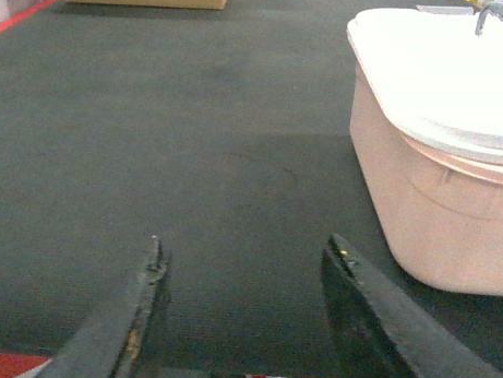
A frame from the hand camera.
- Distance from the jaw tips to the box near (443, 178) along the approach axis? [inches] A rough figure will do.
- 7in
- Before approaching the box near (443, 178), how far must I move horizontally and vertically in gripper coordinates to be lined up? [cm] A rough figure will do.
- 16cm right / 10cm down
